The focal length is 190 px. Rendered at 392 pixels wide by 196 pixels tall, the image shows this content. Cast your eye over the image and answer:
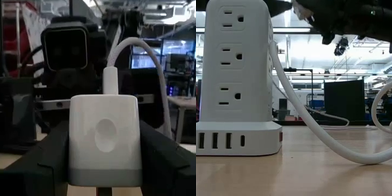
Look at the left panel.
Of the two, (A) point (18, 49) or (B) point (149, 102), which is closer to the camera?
(B) point (149, 102)

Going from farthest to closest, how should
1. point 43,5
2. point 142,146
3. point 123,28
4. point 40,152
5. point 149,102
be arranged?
1. point 43,5
2. point 123,28
3. point 149,102
4. point 142,146
5. point 40,152

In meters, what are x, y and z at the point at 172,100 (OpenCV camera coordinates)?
(0.991, 0.031, 2.681)

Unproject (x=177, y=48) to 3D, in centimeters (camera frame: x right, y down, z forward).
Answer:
(198.3, -124.5, 501.4)

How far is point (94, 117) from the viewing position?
8.3cm

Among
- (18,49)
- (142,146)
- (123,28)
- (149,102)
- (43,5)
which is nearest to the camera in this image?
(142,146)

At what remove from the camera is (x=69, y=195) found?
41.0cm

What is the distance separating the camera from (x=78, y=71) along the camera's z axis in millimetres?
206

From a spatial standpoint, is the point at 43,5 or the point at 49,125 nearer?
the point at 49,125

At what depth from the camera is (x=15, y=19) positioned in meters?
1.956

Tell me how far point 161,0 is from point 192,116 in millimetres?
2660

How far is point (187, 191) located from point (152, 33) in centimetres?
544.9

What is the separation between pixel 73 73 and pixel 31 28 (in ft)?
7.292

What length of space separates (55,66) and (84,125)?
134 mm

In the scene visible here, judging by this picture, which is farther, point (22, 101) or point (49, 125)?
point (49, 125)

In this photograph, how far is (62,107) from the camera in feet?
0.625

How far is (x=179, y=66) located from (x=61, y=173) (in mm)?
4940

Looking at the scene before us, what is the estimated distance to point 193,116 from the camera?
2.940 metres

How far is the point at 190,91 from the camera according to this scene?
13.412 feet

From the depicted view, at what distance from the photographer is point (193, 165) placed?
6.2 cm

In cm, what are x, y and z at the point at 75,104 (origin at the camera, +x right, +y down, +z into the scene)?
(-1.0, 0.3, 8.5)

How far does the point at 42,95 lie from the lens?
0.640 feet
